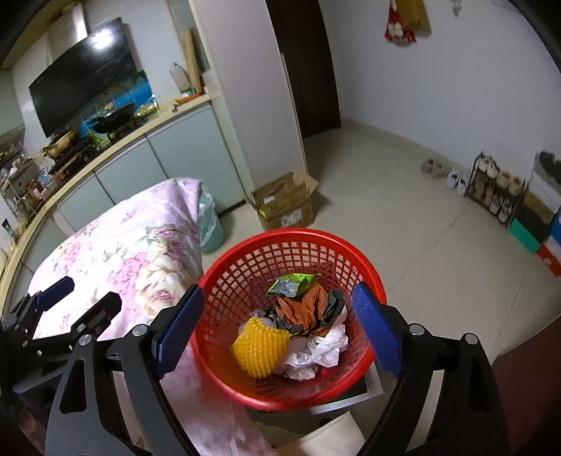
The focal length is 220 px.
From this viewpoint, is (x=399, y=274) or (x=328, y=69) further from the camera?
(x=328, y=69)

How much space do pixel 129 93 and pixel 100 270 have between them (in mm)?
1484

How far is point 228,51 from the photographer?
0.624 m

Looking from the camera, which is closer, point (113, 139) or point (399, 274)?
point (399, 274)

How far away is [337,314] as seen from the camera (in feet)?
0.746

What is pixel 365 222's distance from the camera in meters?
1.110

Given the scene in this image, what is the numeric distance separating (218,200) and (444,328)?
1.396m

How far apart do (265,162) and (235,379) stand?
0.979 meters

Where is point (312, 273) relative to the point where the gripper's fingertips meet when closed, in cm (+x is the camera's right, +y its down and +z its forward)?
(4.7, 2.4, 16.8)

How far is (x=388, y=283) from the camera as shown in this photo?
839 millimetres

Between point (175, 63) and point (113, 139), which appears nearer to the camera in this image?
point (113, 139)

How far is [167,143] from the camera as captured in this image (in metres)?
0.960

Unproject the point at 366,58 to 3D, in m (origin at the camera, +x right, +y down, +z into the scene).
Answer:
(0.755, -1.471, 1.290)

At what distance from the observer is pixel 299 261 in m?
0.292

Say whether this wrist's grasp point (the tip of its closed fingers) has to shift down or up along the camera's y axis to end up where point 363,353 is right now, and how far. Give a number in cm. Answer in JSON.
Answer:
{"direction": "down", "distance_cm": 7.1}

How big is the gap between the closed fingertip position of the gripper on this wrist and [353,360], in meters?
0.125

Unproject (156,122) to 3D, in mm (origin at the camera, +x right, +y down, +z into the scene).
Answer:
(-616, -543, 867)

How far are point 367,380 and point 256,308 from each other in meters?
0.224

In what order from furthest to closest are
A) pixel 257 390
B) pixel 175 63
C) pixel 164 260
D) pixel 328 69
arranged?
pixel 328 69 → pixel 175 63 → pixel 164 260 → pixel 257 390

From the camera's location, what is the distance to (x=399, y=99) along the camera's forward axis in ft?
4.343

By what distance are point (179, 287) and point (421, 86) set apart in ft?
6.021

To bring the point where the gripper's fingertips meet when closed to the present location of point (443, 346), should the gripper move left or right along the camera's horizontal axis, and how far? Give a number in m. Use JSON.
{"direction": "right", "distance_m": 0.064}

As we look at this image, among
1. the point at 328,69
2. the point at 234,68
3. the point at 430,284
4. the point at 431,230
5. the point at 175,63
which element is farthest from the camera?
the point at 328,69

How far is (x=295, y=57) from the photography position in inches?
57.68

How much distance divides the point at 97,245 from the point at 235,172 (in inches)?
40.16

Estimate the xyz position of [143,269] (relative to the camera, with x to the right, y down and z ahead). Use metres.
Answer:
(-0.183, 0.053, 0.250)

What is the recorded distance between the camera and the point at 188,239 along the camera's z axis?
1.130 ft
